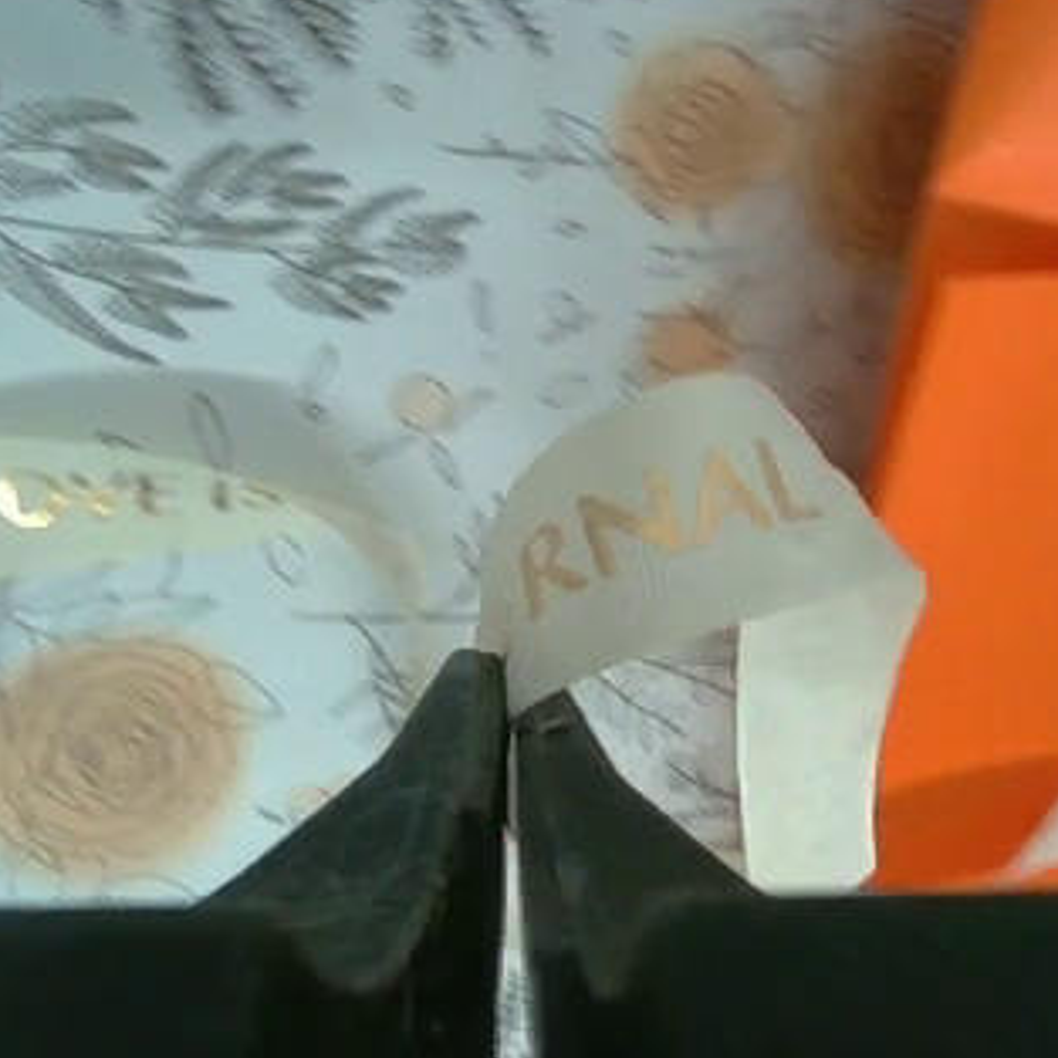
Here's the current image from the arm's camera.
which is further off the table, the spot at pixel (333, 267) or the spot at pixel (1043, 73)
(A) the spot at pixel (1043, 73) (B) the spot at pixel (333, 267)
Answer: A
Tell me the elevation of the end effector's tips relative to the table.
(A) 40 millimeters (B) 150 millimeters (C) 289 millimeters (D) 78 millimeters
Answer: D
